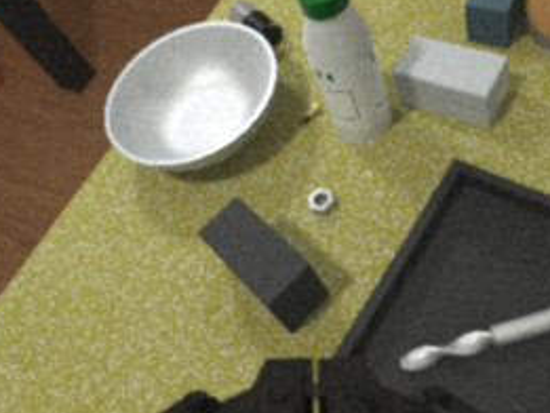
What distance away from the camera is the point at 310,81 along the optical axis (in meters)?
0.476

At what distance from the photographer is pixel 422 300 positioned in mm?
358

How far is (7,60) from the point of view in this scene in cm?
207.2

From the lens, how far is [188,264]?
1.399ft

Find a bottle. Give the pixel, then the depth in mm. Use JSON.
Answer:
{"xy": [342, 57], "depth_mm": 355}

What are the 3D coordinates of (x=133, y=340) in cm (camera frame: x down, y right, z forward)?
(8.7, -9.2, 41.1)

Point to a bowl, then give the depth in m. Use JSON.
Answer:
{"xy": [192, 97], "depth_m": 0.502}

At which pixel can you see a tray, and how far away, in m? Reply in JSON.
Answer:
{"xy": [504, 277], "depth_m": 0.348}

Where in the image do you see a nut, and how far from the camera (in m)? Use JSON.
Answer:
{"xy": [325, 207], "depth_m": 0.403}

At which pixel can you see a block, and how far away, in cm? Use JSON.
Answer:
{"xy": [266, 264], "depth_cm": 35.0}

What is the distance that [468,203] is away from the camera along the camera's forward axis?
0.378 meters

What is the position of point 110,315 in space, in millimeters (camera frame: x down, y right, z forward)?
(73, -112, 427)

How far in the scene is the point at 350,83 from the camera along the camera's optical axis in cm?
37.4

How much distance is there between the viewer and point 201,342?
39.5 cm

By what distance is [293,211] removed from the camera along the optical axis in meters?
0.420
